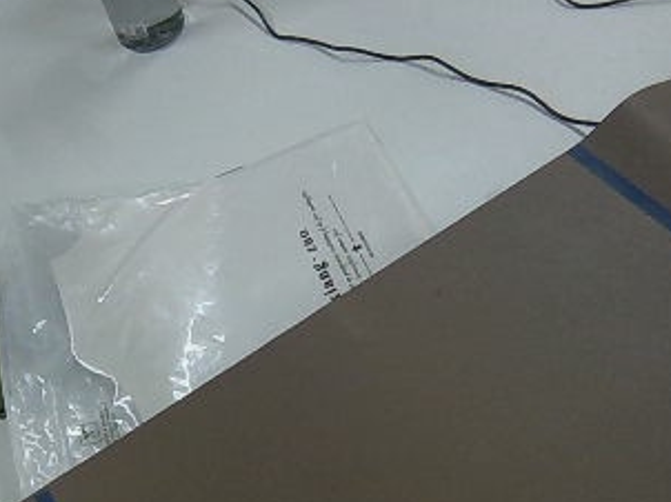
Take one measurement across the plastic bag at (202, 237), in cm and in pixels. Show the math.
Physical size ~ 36.2 cm
Opposite edges: (0, 366), (370, 132)
Size in pixels = sqrt((370 - 0)**2 + (366 - 132)**2) = 438 px
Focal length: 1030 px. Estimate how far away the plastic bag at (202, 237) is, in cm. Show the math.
Distance from the camera = focal length * physical size / size in pixels = 1030 * 36.2 / 438 = 85.1 cm
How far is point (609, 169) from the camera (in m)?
0.648
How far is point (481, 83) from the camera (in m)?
0.872
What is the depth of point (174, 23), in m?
1.003
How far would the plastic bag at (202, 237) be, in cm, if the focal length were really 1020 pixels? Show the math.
Distance from the camera = focal length * physical size / size in pixels = 1020 * 36.2 / 438 = 84.3 cm
